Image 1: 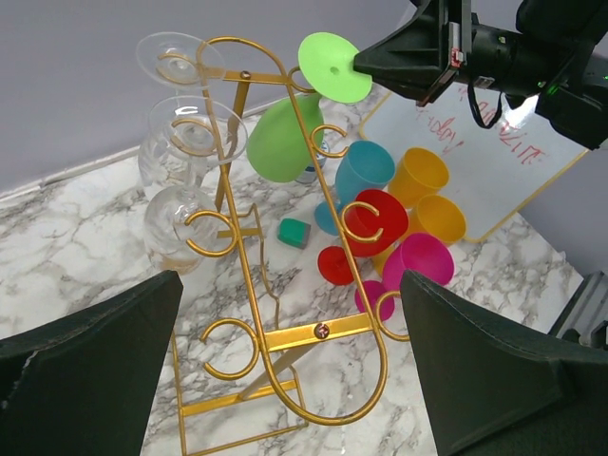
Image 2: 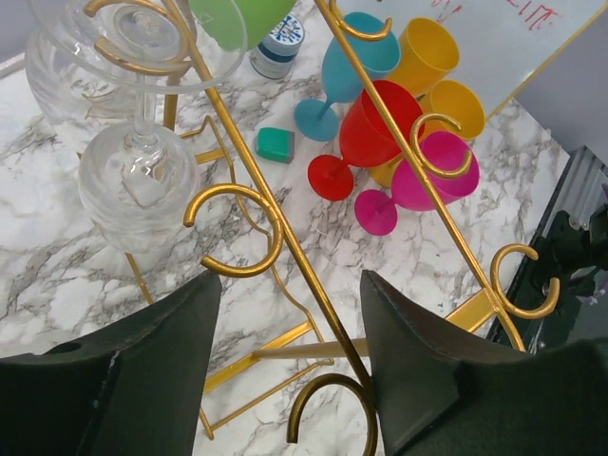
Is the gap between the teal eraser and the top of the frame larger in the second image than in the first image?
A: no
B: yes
A
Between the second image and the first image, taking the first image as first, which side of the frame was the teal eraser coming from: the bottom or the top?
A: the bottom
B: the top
A
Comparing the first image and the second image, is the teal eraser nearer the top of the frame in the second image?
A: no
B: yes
B
